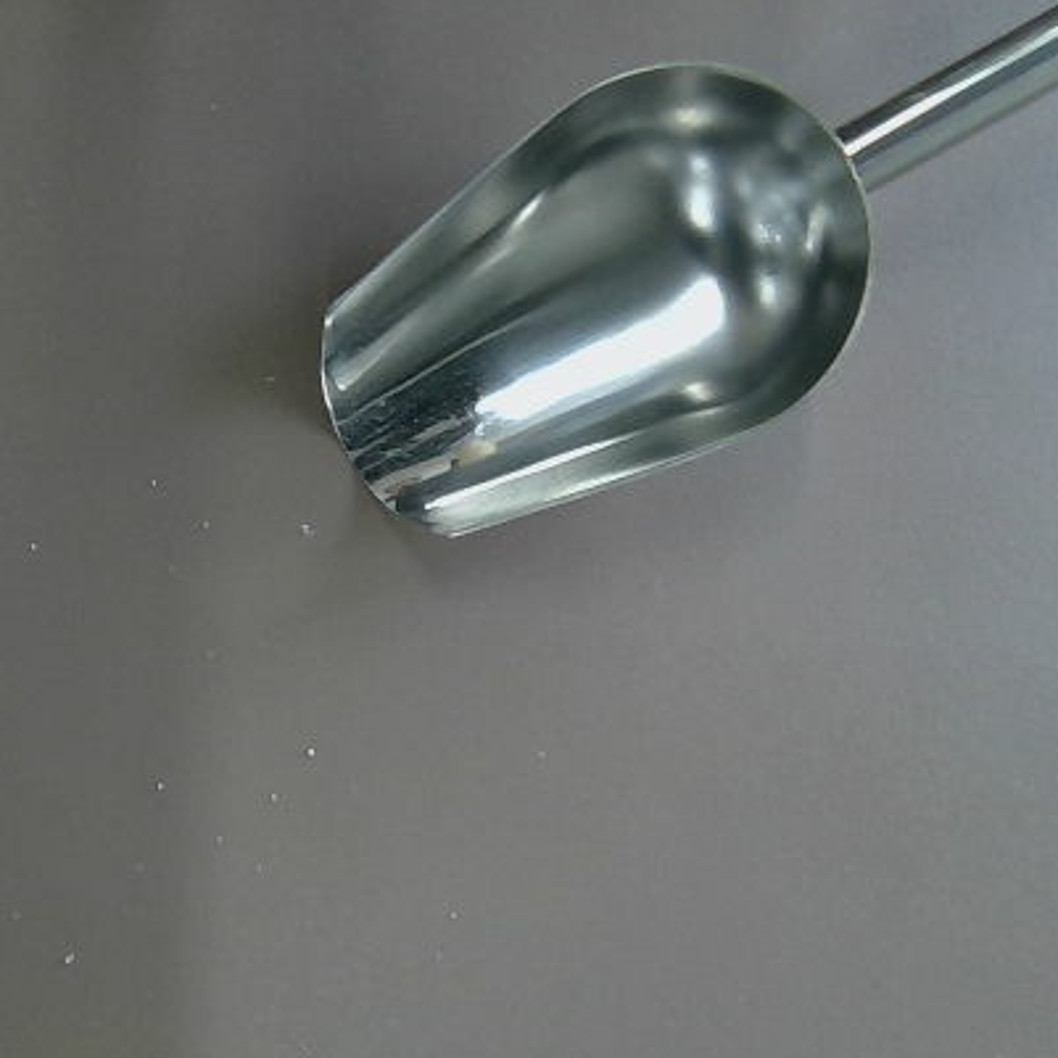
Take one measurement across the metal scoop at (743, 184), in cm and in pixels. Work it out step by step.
Physical size ~ 8.3 cm
Endpoints: (653, 68), (853, 327)
Size in pixels = sqrt((853 - 653)**2 + (327 - 68)**2) = 327 px
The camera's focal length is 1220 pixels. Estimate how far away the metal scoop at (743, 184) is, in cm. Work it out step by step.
Depth = focal length * physical size / size in pixels = 1220 * 8.3 / 327 = 31.0 cm
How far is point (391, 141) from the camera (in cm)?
34.5
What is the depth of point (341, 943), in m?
0.34
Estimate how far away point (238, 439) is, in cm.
34.2
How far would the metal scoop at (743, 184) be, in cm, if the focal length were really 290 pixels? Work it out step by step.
Depth = focal length * physical size / size in pixels = 290 * 8.3 / 327 = 7.4 cm
